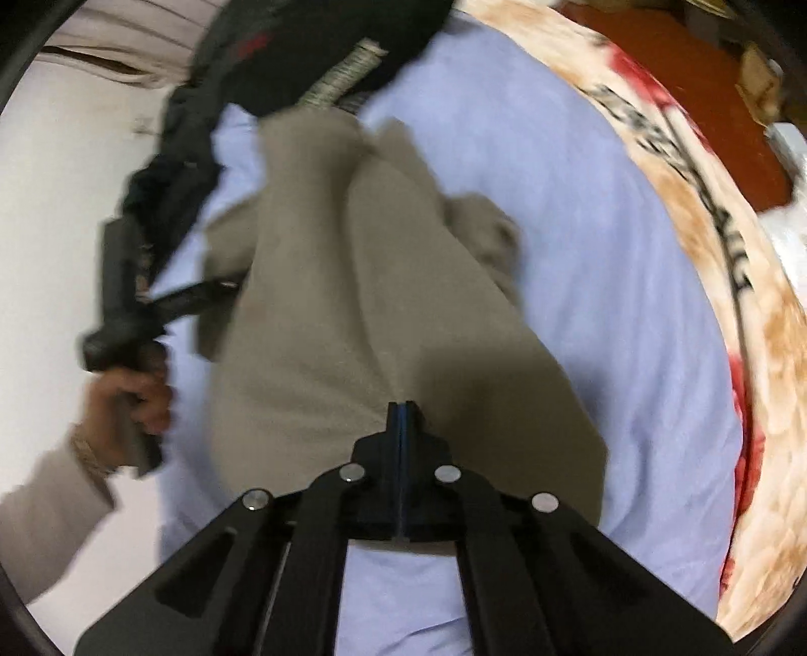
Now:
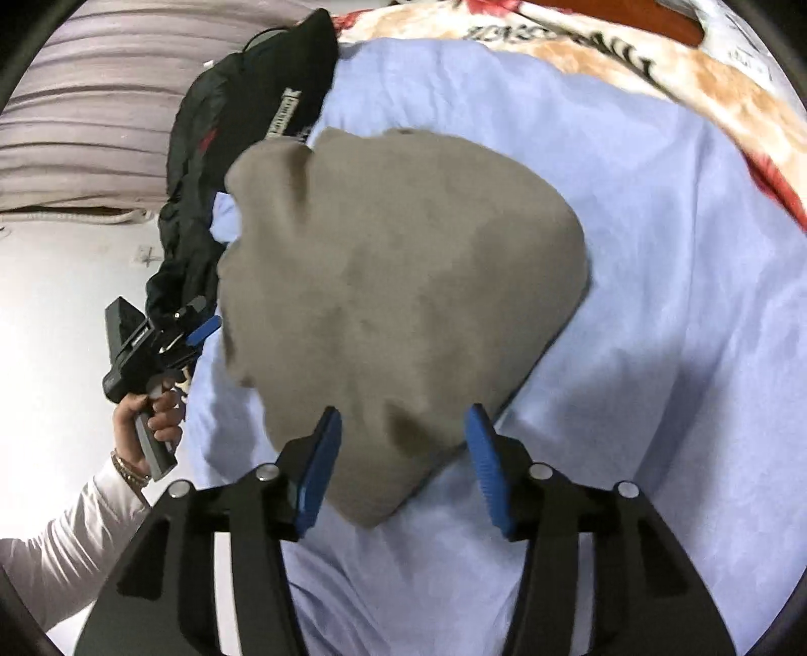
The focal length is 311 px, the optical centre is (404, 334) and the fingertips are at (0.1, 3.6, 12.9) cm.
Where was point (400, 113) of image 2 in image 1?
[499, 179]
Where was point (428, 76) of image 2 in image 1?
[554, 150]
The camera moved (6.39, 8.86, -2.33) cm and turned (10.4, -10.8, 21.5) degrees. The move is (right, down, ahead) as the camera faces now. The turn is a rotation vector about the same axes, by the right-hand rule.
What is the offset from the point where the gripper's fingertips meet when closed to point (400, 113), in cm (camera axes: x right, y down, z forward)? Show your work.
Match in image 1: (499, 179)
Lens distortion: significant, but it mostly cancels in the depth
With the camera's turn undone = (499, 179) rotated by (-10.4, 10.8, -21.5) degrees = (502, 203)
Shift in x = 502 − 400 = 102 px
Pixels from centre = 502 − 404 = 98 px
Depth = (focal length × move right − pixels from centre × move ahead) ÷ shift = (311 × 6.39 − 98 × (-2.33)) ÷ 102 = (1987.29 − (-228.34)) ÷ 102 = 2215.63 ÷ 102 = 21.7 cm
Right of the camera ≈ -0.3 cm
Down from the camera ≈ -18.9 cm
From the fingertips = (right, down, depth) − fingertips = (-0.3, -18.9, 21.7) − (0.1, 3.6, 12.9) = (-0.4, -22.5, 8.8) cm
Is that point where the fingertips would close? no
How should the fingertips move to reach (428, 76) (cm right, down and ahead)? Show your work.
Match in image 1: (554, 150)
Lens distortion: significant, but it mostly cancels in the depth
With the camera's turn undone = (554, 150) rotated by (-10.4, 10.8, -21.5) degrees = (542, 156)
Shift in x = 542 − 428 = 114 px
Pixels from centre = 542 − 404 = 138 px
Depth = (focal length × move right − pixels from centre × move ahead) ÷ shift = (311 × 6.39 − 138 × (-2.33)) ÷ 114 = (1987.29 − (-321.54)) ÷ 114 = 2308.83 ÷ 114 = 20.3 cm
Right of the camera ≈ 2.2 cm
Down from the camera ≈ -22.8 cm
From the fingertips = (right, down, depth) − fingertips = (2.2, -22.8, 20.3) − (0.1, 3.6, 12.9) = (2.1, -26.4, 7.4) cm
Is that point where the fingertips would close? no
